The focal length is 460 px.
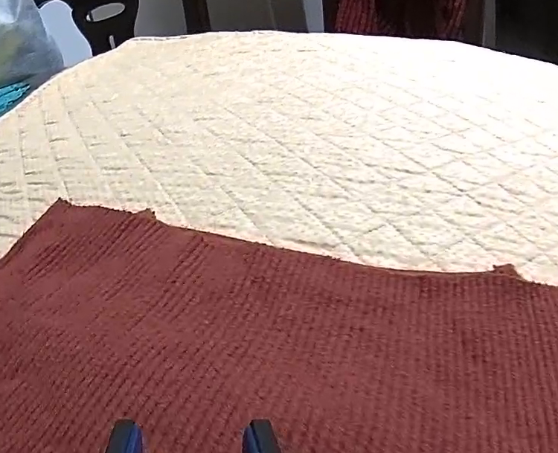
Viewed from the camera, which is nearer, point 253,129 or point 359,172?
point 359,172

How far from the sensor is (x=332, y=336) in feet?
0.532

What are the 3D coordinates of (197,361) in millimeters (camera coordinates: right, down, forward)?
(-28, 47, 152)

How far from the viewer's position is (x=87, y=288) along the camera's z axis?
19.2 centimetres

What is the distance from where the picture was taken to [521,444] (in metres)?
0.115

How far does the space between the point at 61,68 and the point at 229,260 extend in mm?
749

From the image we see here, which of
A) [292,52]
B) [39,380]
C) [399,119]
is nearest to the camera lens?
[39,380]

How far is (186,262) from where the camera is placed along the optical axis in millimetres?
205

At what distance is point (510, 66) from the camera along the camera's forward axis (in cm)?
45.3

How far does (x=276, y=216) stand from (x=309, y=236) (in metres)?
0.026

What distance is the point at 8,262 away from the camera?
0.216m

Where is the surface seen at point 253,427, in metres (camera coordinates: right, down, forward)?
(-0.005, 0.051, 0.109)

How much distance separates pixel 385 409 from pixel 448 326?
4.7 centimetres

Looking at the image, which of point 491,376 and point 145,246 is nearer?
point 491,376

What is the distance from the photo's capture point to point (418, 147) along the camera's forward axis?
0.298 metres

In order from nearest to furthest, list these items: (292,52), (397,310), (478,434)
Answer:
(478,434) < (397,310) < (292,52)

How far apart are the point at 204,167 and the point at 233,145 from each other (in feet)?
0.110

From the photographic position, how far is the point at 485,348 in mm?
150

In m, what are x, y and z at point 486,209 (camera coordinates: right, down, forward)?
(0.117, -0.014, 0.239)

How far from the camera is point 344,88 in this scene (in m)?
0.399

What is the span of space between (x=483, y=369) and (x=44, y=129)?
0.447 meters

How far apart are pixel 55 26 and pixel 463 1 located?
84.9 centimetres

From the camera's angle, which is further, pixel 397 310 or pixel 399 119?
pixel 399 119
